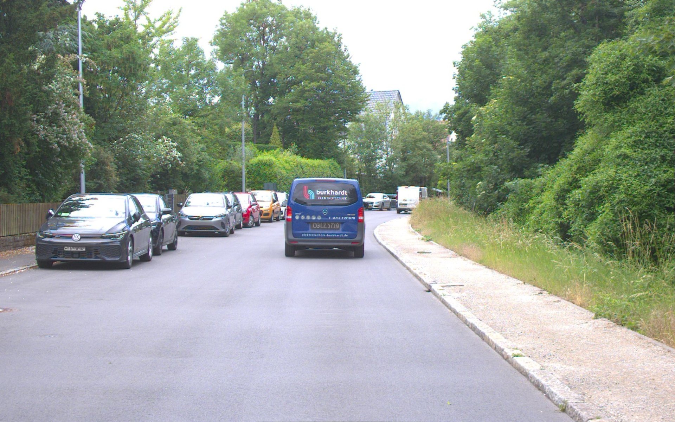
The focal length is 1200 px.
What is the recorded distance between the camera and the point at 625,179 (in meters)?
25.1

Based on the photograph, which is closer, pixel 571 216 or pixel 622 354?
pixel 622 354

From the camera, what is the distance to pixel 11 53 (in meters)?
26.1

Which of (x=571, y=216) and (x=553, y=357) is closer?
(x=553, y=357)

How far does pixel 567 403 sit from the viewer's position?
863 cm

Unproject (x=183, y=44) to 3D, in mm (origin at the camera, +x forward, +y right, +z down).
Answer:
(62469, -7860, -8379)

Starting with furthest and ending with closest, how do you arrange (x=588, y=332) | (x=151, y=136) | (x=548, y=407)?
1. (x=151, y=136)
2. (x=588, y=332)
3. (x=548, y=407)

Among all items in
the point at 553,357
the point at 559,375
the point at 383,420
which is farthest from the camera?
the point at 553,357

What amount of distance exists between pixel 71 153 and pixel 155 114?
11643mm

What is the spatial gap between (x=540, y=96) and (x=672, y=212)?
15.3m

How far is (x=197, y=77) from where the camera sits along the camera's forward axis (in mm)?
63103

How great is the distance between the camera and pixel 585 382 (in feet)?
31.4

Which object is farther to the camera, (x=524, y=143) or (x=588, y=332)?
(x=524, y=143)

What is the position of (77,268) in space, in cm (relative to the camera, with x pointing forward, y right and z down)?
(2360, -505, 120)

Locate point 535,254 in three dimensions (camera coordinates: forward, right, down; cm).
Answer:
(2202, 367, 87)

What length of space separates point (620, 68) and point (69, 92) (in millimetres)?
12726

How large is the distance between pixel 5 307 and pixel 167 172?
121ft

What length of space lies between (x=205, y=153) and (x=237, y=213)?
1486 centimetres

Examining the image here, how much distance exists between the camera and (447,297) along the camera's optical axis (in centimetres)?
1764

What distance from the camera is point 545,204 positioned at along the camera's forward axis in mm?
30073

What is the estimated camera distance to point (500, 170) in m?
39.8

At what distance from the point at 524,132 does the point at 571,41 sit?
11.9 feet

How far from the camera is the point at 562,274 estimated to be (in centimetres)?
1763
